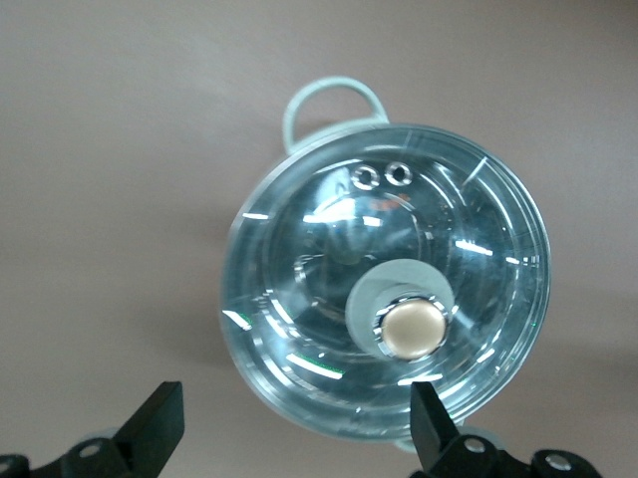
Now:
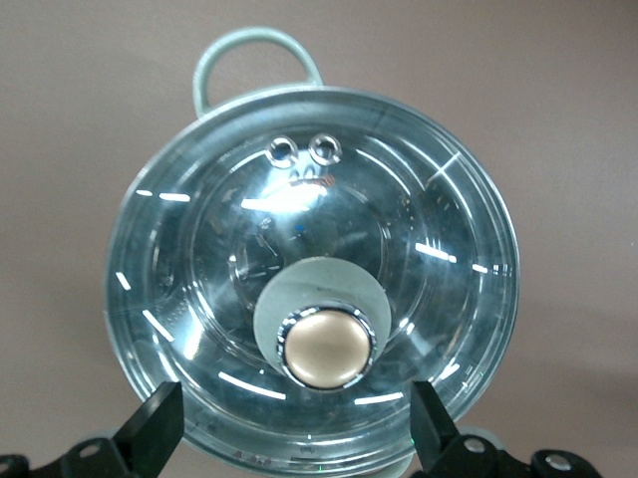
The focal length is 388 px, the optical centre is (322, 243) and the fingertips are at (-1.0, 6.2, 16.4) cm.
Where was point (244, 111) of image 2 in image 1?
[329, 145]
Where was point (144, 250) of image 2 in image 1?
[246, 260]
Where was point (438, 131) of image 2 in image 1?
[481, 152]
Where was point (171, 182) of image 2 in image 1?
[269, 205]
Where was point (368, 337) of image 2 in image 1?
[444, 318]
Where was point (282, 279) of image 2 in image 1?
[370, 277]
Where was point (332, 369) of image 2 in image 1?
[418, 344]
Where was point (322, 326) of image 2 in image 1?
[410, 311]
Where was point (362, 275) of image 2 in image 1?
[431, 271]
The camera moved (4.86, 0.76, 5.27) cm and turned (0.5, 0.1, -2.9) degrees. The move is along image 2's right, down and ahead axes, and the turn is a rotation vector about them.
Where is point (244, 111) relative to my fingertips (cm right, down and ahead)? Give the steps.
Same point in image 1: (329, 145)
Lens distortion: small
Corrected for the turn = (329, 145) rotated by (-0.5, -0.1, 2.9) degrees = (333, 149)
Shift in x = 333 - 244 = 89 px
Pixels from centre = 333 - 322 = 11 px
Depth = (focal length * move right - pixels from centre * move ahead) / shift = (388 * 4.86 - 11 * 5.27) / 89 = (1885.68 - 57.97) / 89 = 1827.71 / 89 = 20.5 cm
Right of the camera = (x - centre x) * depth / focal length = (244 - 322) * 20.5 / 388 = -4.1 cm
Down from the camera = (y - centre y) * depth / focal length = (111 - 243) * 20.5 / 388 = -7.0 cm
From the fingertips = (right, down, depth) - fingertips = (-4.1, -7.0, 20.5) - (-1.0, 6.2, 16.4) = (-3.1, -13.2, 4.1) cm
Between the fingers? no
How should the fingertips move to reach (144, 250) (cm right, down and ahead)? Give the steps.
Same point in image 1: (246, 260)
Lens distortion: small
Corrected for the turn = (246, 260) rotated by (-0.5, -0.1, 2.9) degrees = (244, 260)
Shift in x = 244 - 144 = 100 px
Pixels from centre = 244 - 322 = -78 px
Depth = (focal length * move right - pixels from centre * move ahead) / shift = (388 * 4.86 - (-78) * 5.27) / 100 = (1885.68 - (-411.06)) / 100 = 2296.74 / 100 = 23.0 cm
Right of the camera = (x - centre x) * depth / focal length = (144 - 322) * 23.0 / 388 = -10.6 cm
Down from the camera = (y - centre y) * depth / focal length = (250 - 243) * 23.0 / 388 = 0.4 cm
From the fingertips = (right, down, depth) - fingertips = (-10.6, 0.4, 23.0) - (-1.0, 6.2, 16.4) = (-9.6, -5.8, 6.6) cm
Between the fingers? no
